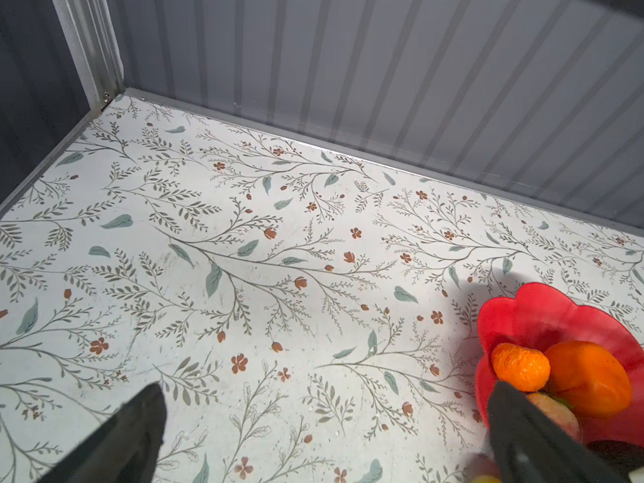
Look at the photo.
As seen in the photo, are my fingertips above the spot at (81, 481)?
Yes.

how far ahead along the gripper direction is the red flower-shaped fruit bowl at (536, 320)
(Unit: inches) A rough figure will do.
Around 9in to go.

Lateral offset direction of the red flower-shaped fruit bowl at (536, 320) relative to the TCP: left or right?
From what I can see, right.

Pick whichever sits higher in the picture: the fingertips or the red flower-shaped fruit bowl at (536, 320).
The red flower-shaped fruit bowl at (536, 320) is higher in the picture.

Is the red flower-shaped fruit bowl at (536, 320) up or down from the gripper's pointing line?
It's down in the gripper's frame.

